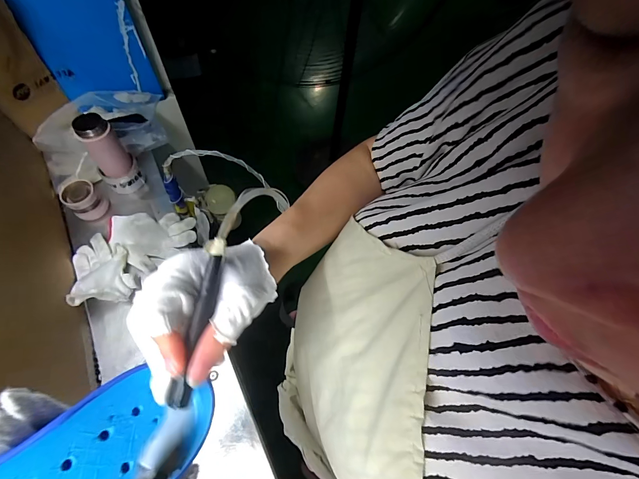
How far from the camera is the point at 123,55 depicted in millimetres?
704

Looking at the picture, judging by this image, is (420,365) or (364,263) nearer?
(420,365)

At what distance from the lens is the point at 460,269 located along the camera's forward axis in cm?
18.7

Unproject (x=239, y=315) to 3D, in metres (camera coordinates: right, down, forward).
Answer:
(-0.054, 0.051, 0.213)

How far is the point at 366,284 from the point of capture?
9.68 inches

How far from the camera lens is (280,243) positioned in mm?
278

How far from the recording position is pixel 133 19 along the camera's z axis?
672 mm

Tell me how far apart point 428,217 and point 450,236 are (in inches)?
0.69

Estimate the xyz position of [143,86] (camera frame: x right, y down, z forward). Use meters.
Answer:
(-0.455, -0.397, 0.789)

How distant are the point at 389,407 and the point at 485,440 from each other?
53 millimetres

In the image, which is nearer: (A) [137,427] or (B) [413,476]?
(B) [413,476]

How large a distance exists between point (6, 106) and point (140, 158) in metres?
0.25

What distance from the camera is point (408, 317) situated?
210 millimetres

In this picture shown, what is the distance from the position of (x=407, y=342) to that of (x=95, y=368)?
0.58 meters

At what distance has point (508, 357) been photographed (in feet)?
0.50

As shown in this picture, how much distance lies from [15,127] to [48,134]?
120 mm

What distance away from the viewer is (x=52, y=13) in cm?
58.3

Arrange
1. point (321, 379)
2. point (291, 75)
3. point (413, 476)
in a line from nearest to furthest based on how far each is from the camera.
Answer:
point (413, 476), point (321, 379), point (291, 75)

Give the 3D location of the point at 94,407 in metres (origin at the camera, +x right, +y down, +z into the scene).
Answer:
(-0.144, 0.107, 0.201)

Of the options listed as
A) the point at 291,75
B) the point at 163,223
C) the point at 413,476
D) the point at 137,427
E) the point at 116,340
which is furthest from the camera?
the point at 291,75

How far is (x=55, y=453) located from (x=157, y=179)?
0.75 m

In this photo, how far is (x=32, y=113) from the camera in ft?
2.14

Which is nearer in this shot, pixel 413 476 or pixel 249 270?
pixel 413 476
